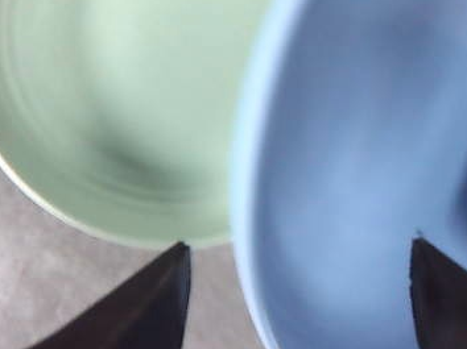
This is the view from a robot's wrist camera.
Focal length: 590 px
vertical error from the tool axis to the green plate at pixel <115, 29>, wrist view - up: 0.2 inches
finger-to-blue plate at pixel <418, 120> gap - 5.1 inches
approach-axis distance from the fingertips to the green plate at pixel <115, 29> - 7.4 inches
end effector lateral offset to the green plate at pixel <115, 29> - left: 3.6 inches
